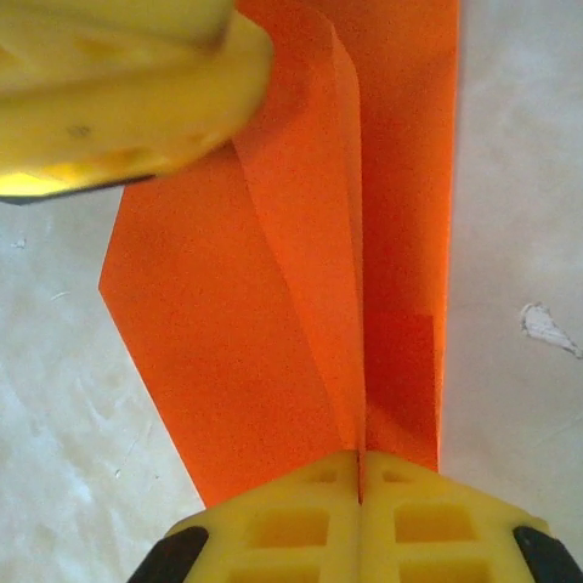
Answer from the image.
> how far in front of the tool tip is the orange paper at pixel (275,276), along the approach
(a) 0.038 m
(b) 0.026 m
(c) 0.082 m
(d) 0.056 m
(a) 0.038 m
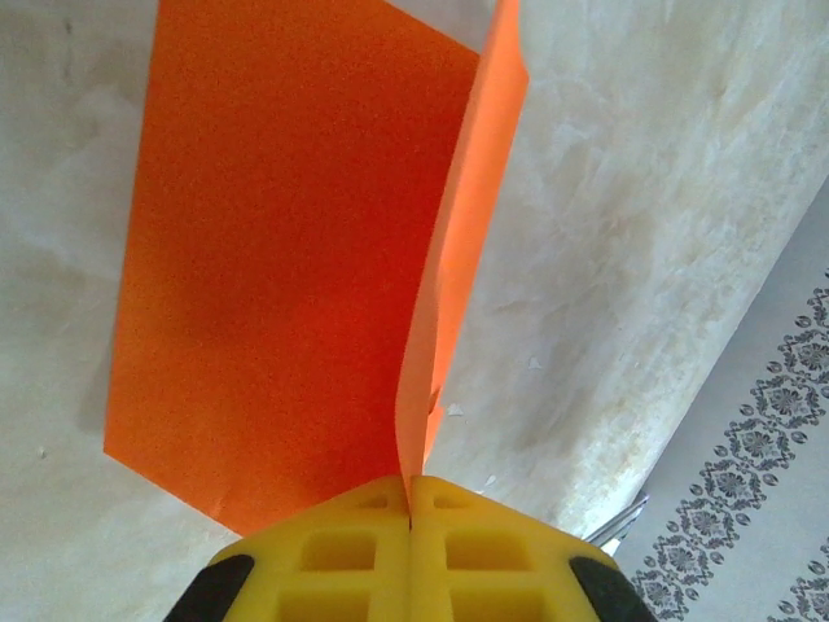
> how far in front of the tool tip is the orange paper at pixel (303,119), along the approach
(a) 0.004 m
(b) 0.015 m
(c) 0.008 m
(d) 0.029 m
(d) 0.029 m
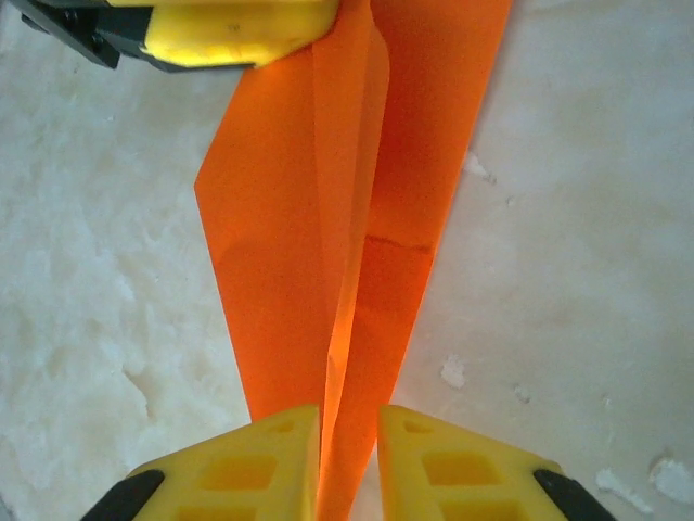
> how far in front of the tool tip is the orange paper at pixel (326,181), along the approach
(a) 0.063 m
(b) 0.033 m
(a) 0.063 m
